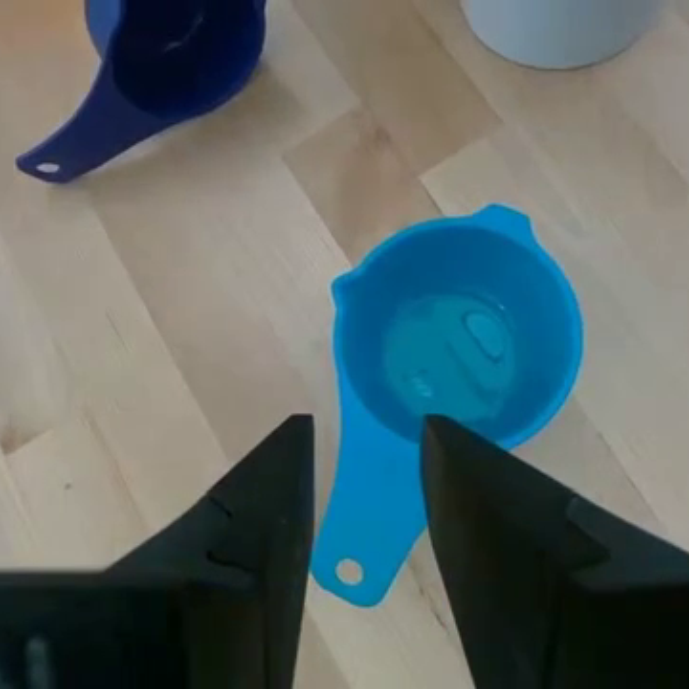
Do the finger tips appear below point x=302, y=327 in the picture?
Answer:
Yes.
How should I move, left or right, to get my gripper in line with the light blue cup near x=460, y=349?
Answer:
Right, no doubt.
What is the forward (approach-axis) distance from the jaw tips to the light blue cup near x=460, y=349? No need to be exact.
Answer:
0.16 m or so.
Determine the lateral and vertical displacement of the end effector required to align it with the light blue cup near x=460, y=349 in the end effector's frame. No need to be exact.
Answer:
You'd move 0.05 m right and 0.04 m down.
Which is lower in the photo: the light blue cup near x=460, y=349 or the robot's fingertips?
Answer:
The robot's fingertips are lower in the photo.
